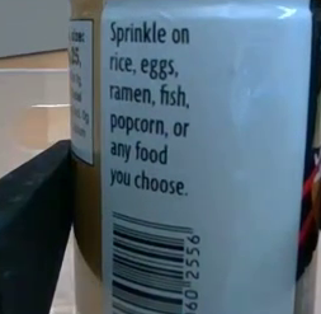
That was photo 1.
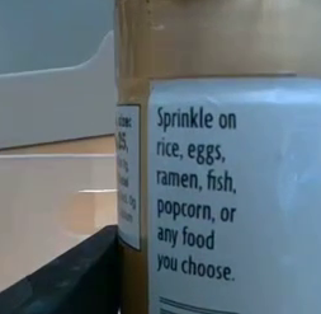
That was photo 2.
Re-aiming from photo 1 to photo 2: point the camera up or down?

up

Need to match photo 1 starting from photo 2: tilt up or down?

down

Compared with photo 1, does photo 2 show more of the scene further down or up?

up

